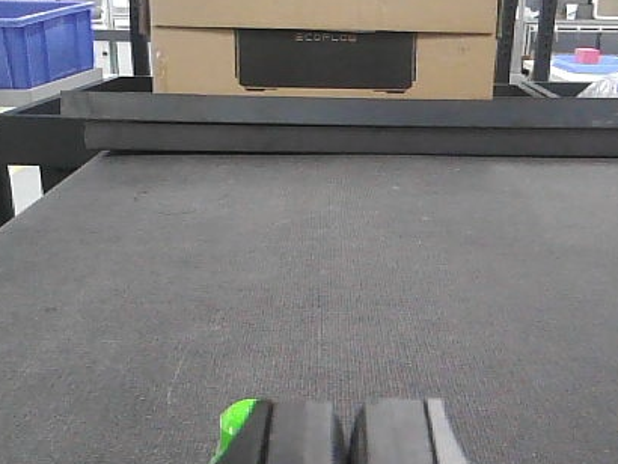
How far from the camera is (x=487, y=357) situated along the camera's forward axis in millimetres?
467

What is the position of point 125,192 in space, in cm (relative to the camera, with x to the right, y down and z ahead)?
(-20.1, -4.4, 82.6)

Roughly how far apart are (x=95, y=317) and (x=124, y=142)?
0.493 m

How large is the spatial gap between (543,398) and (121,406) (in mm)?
238

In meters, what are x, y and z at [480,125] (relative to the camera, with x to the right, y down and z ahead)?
(0.224, -0.139, 0.967)

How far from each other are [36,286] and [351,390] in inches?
11.16

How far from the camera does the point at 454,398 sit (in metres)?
0.421

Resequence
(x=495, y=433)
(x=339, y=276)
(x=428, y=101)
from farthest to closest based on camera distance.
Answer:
(x=428, y=101)
(x=339, y=276)
(x=495, y=433)

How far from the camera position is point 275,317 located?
20.69 inches

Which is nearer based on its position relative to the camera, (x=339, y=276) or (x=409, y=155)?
(x=339, y=276)

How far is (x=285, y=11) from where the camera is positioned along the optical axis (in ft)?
3.124

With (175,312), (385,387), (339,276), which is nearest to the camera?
(385,387)

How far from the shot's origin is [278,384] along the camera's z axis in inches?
17.15

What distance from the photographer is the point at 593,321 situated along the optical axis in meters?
0.516

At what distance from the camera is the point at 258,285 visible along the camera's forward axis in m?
0.577

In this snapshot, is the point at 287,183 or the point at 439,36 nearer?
the point at 287,183

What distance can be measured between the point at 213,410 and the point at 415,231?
1.115ft

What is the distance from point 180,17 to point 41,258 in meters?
0.438

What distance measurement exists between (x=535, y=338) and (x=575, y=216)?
0.964ft

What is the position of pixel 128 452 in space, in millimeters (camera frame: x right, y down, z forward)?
(-90, 110, 375)

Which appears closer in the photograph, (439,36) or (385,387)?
(385,387)

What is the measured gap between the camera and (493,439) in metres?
0.382

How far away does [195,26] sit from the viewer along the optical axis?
3.145 ft
